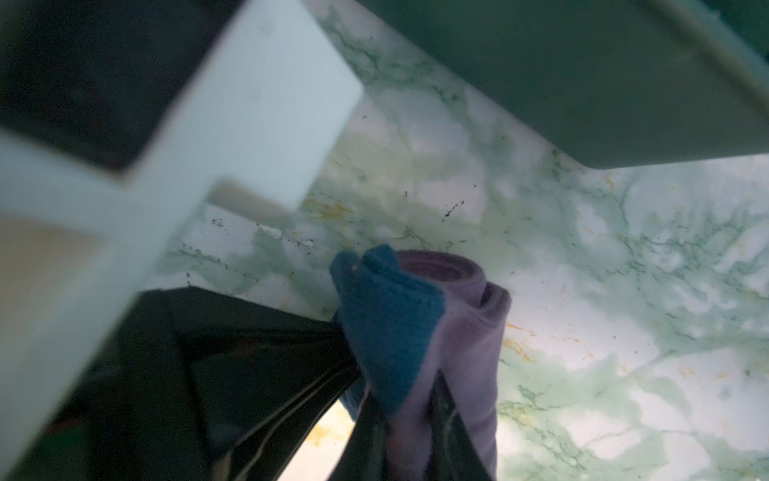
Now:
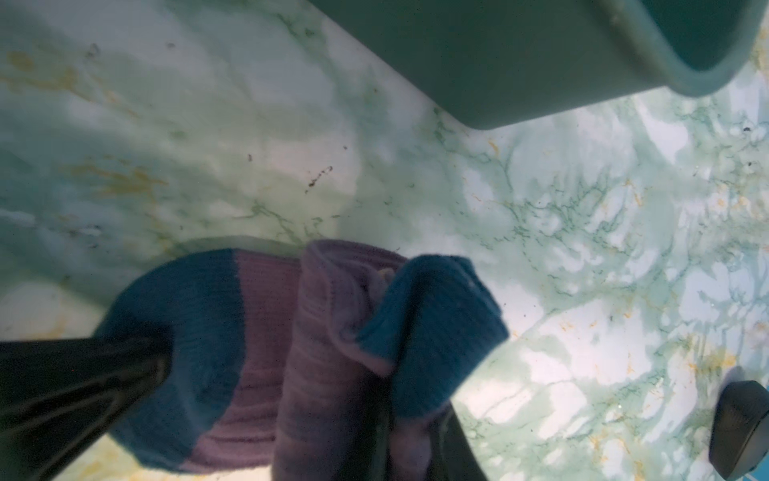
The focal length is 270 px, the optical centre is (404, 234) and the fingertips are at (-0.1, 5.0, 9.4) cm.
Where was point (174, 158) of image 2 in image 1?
[358, 194]
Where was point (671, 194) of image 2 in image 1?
out of view
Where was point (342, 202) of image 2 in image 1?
[469, 230]
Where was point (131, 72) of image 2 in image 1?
[340, 136]
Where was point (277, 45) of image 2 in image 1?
[431, 109]
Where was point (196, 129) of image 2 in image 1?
[374, 174]
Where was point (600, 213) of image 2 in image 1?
[735, 253]
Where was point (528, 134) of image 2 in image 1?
[647, 170]
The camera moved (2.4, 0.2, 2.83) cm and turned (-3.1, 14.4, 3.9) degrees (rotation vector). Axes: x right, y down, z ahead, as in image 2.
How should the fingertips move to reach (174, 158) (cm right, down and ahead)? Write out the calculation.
Same point in image 1: (358, 194)
Lens distortion: small
Without the rotation = (358, 194) rotated by (3.1, -14.4, -3.9) degrees = (279, 181)
Shift in x = 279 - 174 = 105 px
Pixels from centre = 279 - 404 = -125 px
Depth = (focal length * move right - pixels from centre * move ahead) / shift = (270 * 2.4 - (-125) * 2.83) / 105 = (648 - (-353.75)) / 105 = 1001.75 / 105 = 9.5 cm
Right of the camera ~ -8.2 cm
Down from the camera ~ -2.5 cm
From the fingertips = (right, down, depth) - fingertips = (-8.2, -2.5, 9.5) - (-0.1, 5.0, 9.4) = (-8.1, -7.5, 0.1) cm
Between the fingers? no
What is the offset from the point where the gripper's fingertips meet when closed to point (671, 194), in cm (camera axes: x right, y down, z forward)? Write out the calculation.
Same point in image 1: out of view, so can't triangulate
Depth ~ 20.8 cm
Right of the camera ~ 20.6 cm
Down from the camera ~ -2.9 cm
From the fingertips = (right, down, depth) - fingertips = (20.6, -2.9, 20.8) - (-0.1, 5.0, 9.4) = (20.7, -7.9, 11.4) cm
Between the fingers? no
